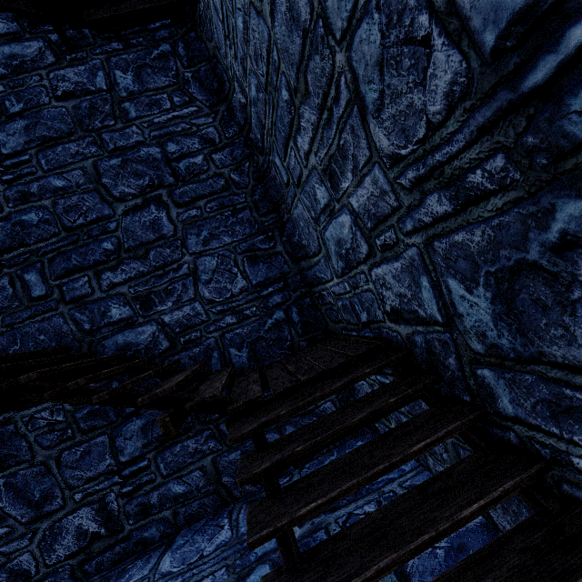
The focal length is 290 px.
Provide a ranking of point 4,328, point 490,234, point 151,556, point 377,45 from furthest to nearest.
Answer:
point 4,328 > point 151,556 > point 377,45 > point 490,234

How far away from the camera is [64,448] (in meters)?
4.21

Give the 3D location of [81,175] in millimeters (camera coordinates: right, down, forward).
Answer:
(-3368, -1863, 4676)

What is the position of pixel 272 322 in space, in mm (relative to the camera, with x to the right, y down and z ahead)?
(-308, 519, 4812)

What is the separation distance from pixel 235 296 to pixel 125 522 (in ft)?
11.9

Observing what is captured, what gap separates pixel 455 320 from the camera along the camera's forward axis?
190 cm

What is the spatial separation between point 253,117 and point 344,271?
9.42 feet

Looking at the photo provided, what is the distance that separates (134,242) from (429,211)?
4461 mm

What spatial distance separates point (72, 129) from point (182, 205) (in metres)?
2.14

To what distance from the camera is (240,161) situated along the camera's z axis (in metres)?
5.02

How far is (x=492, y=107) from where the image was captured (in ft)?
3.85

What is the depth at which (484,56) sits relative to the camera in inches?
44.4

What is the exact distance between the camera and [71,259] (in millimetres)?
4516

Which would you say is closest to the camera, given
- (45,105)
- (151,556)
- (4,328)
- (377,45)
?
(377,45)

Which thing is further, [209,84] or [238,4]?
[209,84]

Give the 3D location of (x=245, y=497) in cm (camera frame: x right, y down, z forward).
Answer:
(-68, 315, 443)

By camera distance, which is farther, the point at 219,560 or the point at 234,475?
the point at 234,475

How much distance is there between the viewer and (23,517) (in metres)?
4.05

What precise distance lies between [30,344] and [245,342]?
3155 mm

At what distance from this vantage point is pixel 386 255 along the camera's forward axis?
237cm

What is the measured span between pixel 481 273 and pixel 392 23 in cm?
135

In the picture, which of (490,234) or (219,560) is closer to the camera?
(490,234)

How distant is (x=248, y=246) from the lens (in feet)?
16.1
